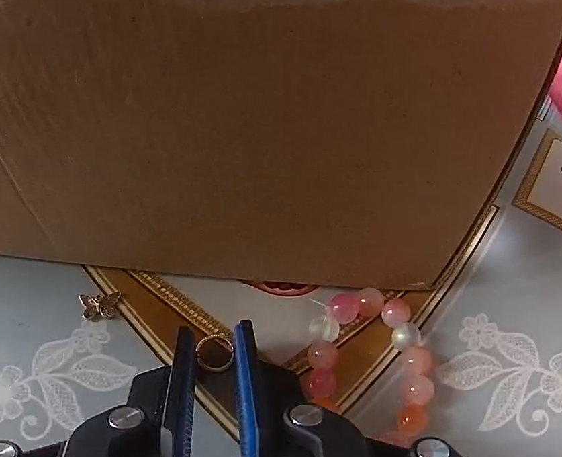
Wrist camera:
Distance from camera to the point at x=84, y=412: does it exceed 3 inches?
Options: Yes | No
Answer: Yes
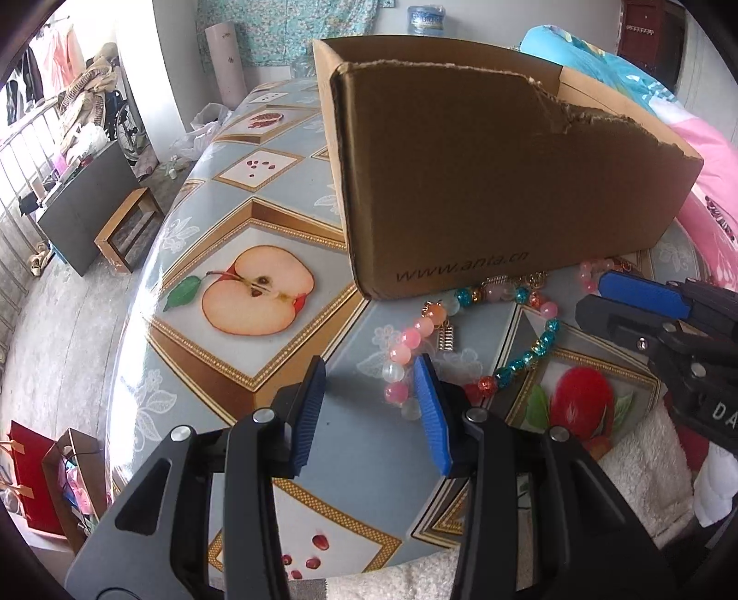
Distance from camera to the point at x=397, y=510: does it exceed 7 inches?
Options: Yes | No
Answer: No
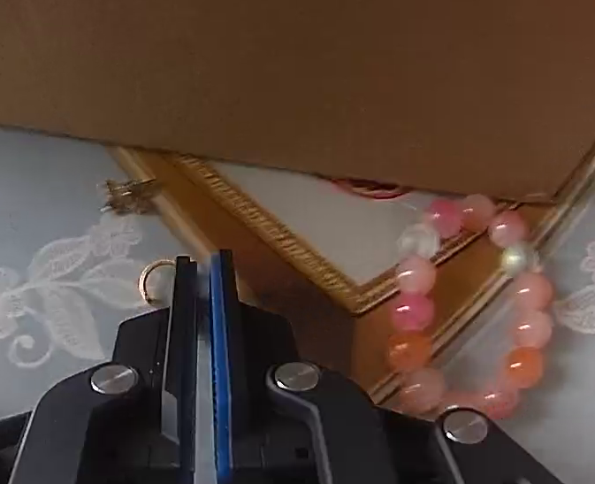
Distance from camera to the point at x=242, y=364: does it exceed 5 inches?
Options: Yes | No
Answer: No
